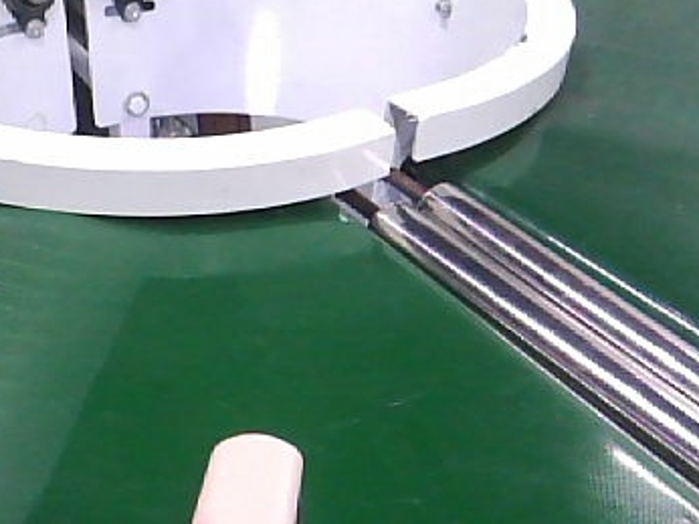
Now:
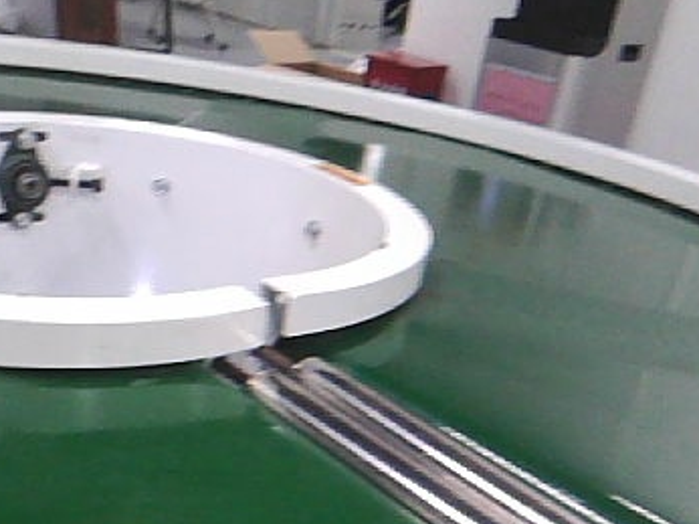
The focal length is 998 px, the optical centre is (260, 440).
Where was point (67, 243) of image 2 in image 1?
[181, 32]
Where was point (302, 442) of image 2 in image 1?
[433, 287]
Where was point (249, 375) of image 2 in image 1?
[378, 207]
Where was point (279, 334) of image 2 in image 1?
[408, 157]
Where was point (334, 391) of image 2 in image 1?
[467, 224]
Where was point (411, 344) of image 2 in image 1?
[552, 156]
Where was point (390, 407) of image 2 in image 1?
[528, 241]
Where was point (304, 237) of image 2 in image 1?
[434, 16]
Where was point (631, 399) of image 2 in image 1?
out of view
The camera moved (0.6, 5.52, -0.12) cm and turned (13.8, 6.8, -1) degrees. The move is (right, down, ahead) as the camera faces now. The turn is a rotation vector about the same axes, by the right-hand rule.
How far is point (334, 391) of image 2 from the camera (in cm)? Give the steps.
In image 1: (467, 224)
Lens distortion: small
Without the rotation = (467, 224) rotated by (-13.8, -6.8, 1) degrees = (344, 472)
Shift in y = 472 - 391 = 81 px
Pixels from centre = 472 - 440 = 32 px
Depth = (focal length * move down - pixels from centre * move ahead) / shift = (998 * 5.52 - 32 * (-0.12)) / 81 = (5508.96 - (-3.84)) / 81 = 5512.8 / 81 = 68.1 cm
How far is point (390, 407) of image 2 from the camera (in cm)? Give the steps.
In image 1: (528, 241)
Lens distortion: small
Without the rotation = (528, 241) rotated by (-13.8, -6.8, 1) degrees = (402, 490)
Shift in y = 490 - 407 = 83 px
Pixels from centre = 490 - 440 = 50 px
Depth = (focal length * move down - pixels from centre * move ahead) / shift = (998 * 5.52 - 50 * (-0.12)) / 83 = (5508.96 - (-6)) / 83 = 5514.96 / 83 = 66.4 cm
